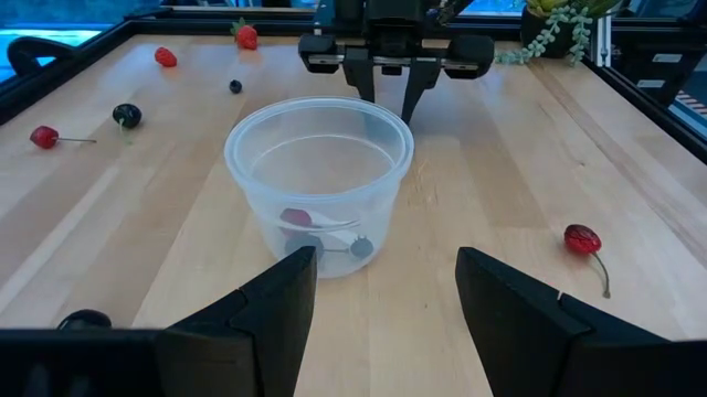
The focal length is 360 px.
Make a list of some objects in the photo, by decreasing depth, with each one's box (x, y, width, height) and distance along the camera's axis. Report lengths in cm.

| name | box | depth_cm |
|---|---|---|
| red strawberry | [231, 18, 26, 32] | 52.9 |
| green potted plant | [496, 0, 125, 65] | 49.4 |
| red strawberry | [155, 47, 22, 20] | 47.9 |
| black berry | [113, 104, 30, 25] | 36.2 |
| red strawberry | [30, 126, 66, 24] | 33.2 |
| clear plastic container | [224, 97, 190, 181] | 26.6 |
| red strawberry | [564, 224, 47, 75] | 24.9 |
| black berry | [350, 237, 23, 22] | 21.8 |
| red strawberry | [279, 208, 34, 28] | 17.9 |

